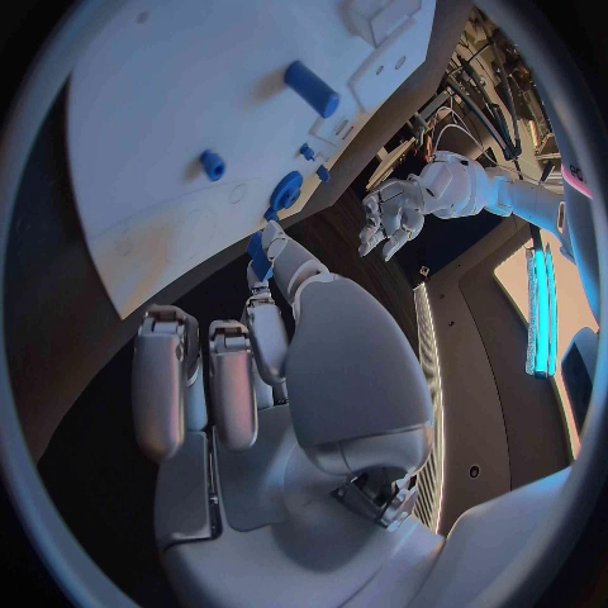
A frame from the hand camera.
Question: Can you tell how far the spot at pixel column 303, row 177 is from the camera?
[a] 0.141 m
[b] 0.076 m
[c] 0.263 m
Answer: c

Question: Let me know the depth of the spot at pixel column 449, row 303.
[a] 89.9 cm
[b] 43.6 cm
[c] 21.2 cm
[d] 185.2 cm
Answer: d

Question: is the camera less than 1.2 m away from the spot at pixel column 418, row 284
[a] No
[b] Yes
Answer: a

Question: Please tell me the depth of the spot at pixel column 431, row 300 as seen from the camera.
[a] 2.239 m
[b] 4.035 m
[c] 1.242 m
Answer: a

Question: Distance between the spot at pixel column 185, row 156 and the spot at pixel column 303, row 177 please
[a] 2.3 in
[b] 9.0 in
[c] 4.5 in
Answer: b

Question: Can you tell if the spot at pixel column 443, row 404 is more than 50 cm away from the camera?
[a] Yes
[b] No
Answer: a

